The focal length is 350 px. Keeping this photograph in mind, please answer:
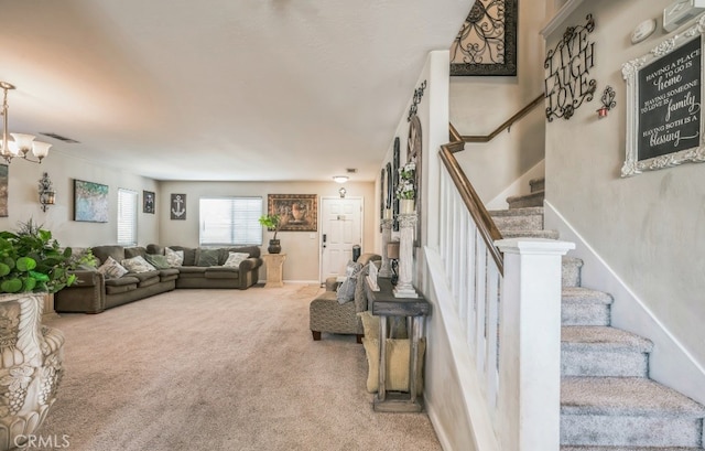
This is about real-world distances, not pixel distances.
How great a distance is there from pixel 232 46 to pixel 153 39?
1.56ft

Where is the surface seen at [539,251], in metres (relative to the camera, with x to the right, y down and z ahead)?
(0.61, 0.09, 1.13)

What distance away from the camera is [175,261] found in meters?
7.46

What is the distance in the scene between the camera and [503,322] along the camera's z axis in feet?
4.13

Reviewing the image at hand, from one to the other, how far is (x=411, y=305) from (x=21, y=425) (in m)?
2.05

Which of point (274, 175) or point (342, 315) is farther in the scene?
point (274, 175)

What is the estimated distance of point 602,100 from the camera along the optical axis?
2158 mm

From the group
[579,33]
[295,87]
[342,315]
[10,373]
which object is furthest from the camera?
[342,315]

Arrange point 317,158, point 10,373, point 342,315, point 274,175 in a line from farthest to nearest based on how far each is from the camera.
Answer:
point 274,175, point 317,158, point 342,315, point 10,373

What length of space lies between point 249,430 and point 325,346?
1575 mm

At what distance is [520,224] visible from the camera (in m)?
2.81

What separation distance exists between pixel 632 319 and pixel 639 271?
0.27 meters

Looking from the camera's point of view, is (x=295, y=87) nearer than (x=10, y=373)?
No

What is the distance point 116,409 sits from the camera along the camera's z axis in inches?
90.4

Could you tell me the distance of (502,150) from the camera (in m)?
3.60

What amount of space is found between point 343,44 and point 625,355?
94.7 inches

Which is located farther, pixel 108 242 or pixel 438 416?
pixel 108 242

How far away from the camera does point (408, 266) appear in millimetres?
2391

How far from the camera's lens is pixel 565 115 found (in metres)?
2.49

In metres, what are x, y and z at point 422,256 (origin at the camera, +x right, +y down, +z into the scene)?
(0.52, 0.23, 2.57)

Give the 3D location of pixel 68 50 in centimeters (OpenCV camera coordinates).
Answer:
(-191, -118, 232)

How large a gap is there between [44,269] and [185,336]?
257cm

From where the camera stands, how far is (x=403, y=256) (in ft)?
7.82
